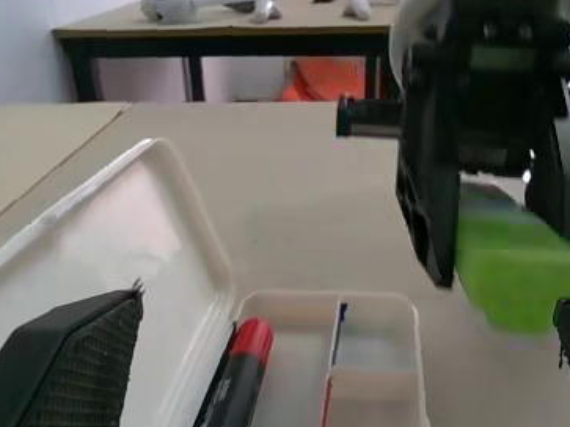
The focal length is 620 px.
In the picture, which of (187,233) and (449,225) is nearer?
(449,225)

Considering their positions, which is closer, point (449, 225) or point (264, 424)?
point (449, 225)

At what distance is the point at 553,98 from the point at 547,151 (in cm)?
1.9

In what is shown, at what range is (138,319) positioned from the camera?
0.340ft

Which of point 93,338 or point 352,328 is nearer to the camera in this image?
point 93,338

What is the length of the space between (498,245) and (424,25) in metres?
0.086

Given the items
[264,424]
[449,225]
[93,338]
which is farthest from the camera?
[264,424]

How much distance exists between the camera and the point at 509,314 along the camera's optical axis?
15.5 centimetres

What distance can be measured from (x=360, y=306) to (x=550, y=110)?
130 millimetres

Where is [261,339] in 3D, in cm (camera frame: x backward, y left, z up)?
(-27.4, 1.1, -5.7)

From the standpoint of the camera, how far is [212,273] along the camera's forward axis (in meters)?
0.298

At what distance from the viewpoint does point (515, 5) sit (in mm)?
198

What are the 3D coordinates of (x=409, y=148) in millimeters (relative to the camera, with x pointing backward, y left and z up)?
(-192, -38, 20)

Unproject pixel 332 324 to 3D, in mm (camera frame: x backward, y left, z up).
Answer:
(-300, -23, -55)

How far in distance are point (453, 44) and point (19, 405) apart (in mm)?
170

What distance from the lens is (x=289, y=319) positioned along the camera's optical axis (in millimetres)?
308

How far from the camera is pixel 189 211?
11.38 inches

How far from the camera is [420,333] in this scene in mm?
292

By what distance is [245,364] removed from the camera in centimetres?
25.5

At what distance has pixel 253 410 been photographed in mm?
245

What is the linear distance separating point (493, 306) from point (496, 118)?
3.33 inches

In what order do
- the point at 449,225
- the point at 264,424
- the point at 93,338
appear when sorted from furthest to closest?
the point at 264,424
the point at 449,225
the point at 93,338

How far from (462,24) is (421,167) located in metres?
0.048
